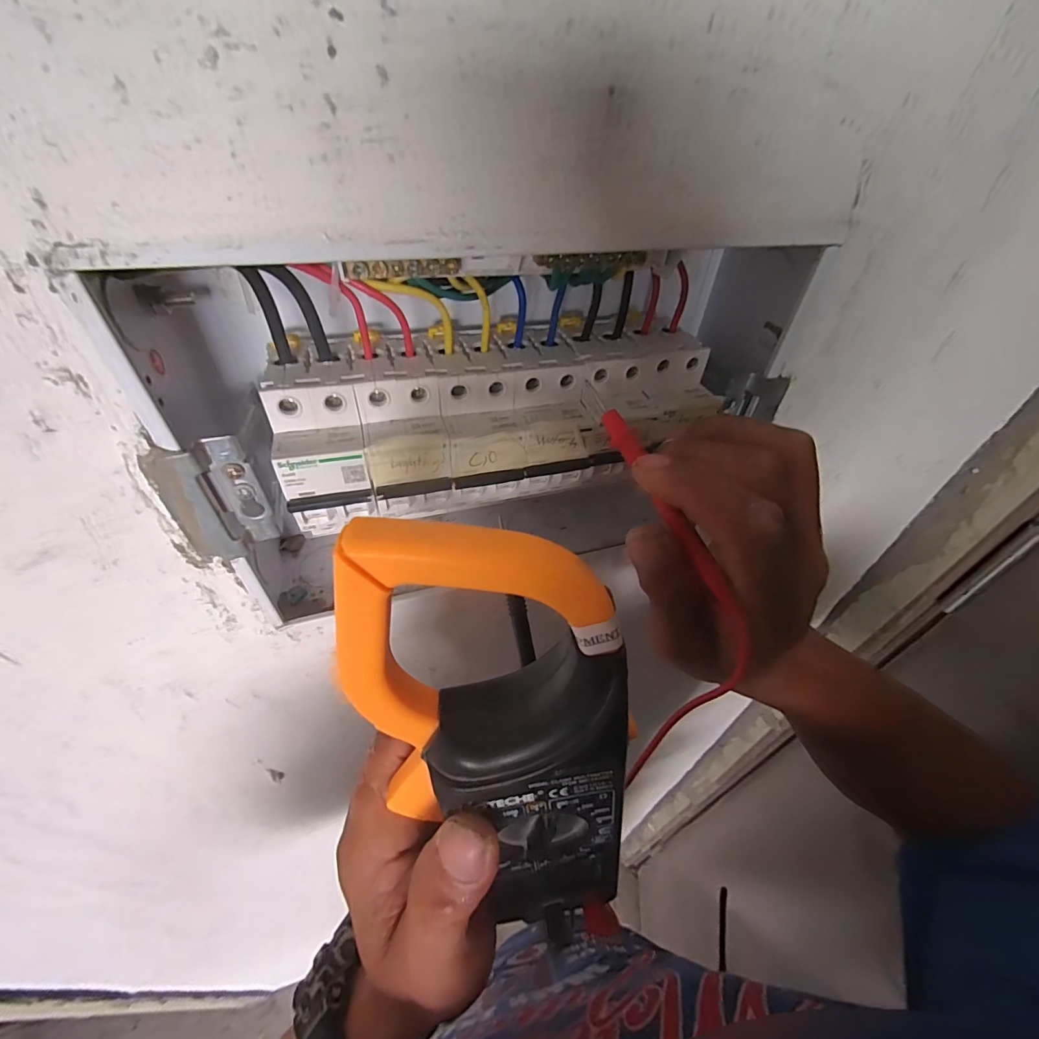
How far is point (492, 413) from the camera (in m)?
0.197
